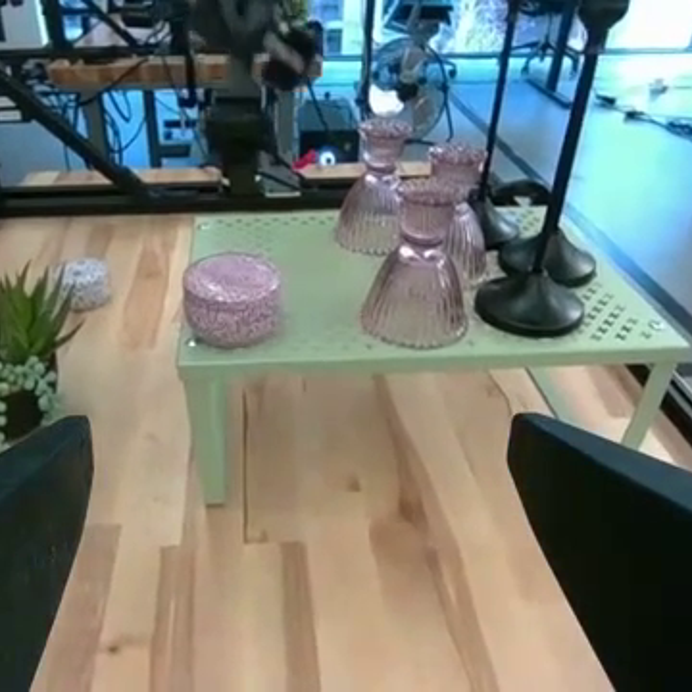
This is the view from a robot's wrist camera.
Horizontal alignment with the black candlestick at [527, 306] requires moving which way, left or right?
Right
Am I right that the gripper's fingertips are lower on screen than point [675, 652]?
No
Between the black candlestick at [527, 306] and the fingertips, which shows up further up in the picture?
The black candlestick at [527, 306]
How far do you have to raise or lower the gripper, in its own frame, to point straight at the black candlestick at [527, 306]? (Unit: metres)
0.061m down
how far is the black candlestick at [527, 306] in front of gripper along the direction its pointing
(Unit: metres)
0.286m
